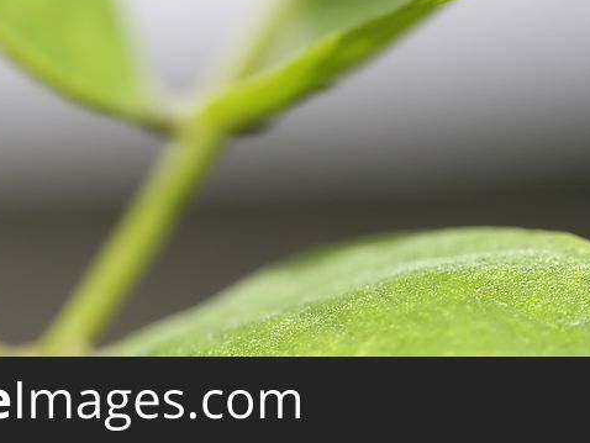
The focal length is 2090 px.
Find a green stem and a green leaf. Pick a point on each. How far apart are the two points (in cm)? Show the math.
Green stem: pixel (133, 242), depth ≈ 9.2 cm
Green leaf: pixel (442, 302), depth ≈ 7.0 cm
Offset in the image plane ≈ 1.2 cm
Depth offset = 9.2 − 7.0 = 2.2 cm
Distance = √(offset in the image plane² + depth offset²) = √(1.2² + 2.2²) = 2.5 cm
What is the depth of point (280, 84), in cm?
8.3
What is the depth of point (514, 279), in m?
0.071
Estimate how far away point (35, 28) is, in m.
0.092
